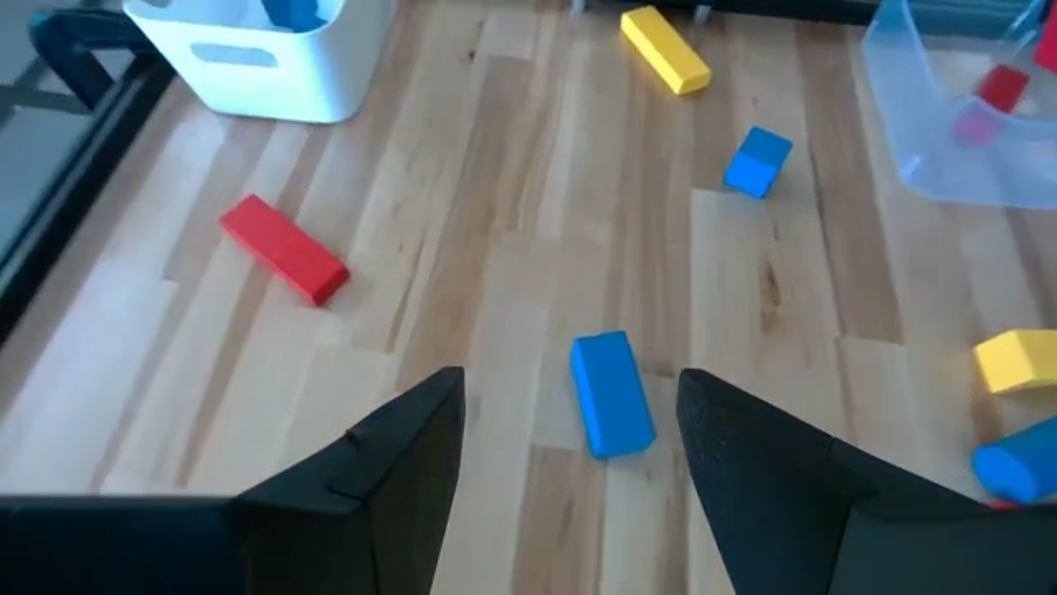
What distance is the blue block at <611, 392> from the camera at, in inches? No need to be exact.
11in

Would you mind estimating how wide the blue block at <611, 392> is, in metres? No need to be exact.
0.04m

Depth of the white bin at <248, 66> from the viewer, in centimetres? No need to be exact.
36cm

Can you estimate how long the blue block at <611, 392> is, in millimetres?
65mm

